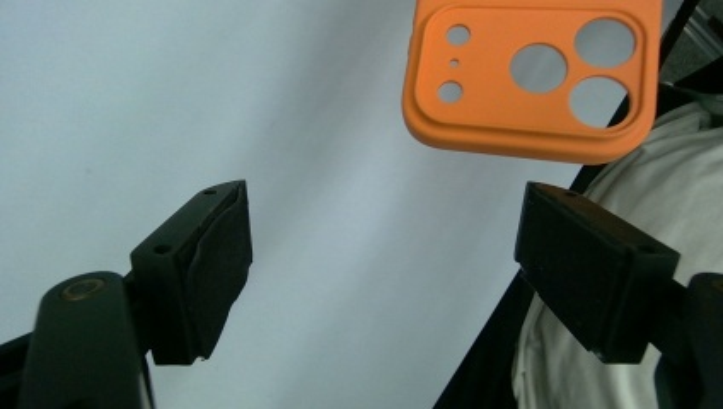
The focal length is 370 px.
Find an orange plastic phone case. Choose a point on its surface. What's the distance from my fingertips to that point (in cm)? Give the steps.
Where the fingertips would meet: pixel (394, 211), depth ≈ 11.2 cm
Orange plastic phone case: pixel (510, 121), depth ≈ 11.3 cm
Forward = object depth - fingertip depth = 11.3 - 11.2 = 0.1 cm
Right of the fingertips ≈ 3.6 cm
Down from the fingertips ≈ -2.7 cm
Straight-line distance = √(forward² + right² + down²) = √(0.1² + 3.6² + (-2.7)²) = 4.5 cm
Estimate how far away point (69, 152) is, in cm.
21.6
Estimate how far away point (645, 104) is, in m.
0.107
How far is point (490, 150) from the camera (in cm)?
11.7
